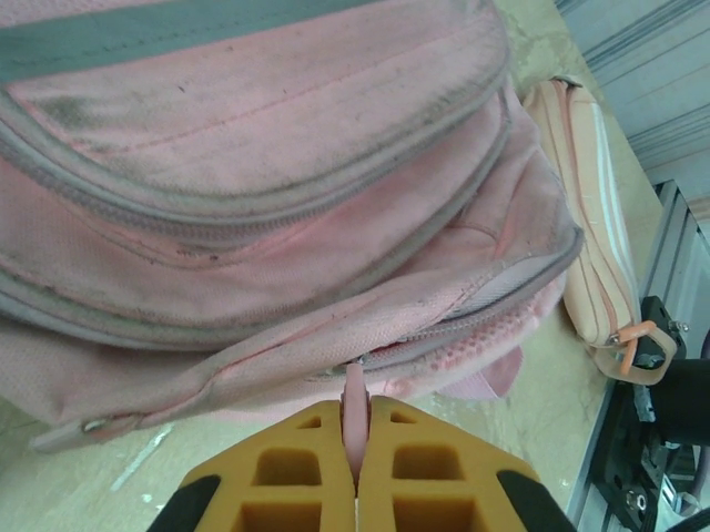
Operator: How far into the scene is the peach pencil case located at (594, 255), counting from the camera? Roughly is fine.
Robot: 31cm
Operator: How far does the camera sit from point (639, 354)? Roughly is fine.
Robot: 31cm
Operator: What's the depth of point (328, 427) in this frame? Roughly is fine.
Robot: 8cm
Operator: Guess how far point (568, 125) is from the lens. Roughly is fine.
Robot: 33cm
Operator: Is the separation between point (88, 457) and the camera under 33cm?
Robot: yep
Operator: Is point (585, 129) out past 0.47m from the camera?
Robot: nope
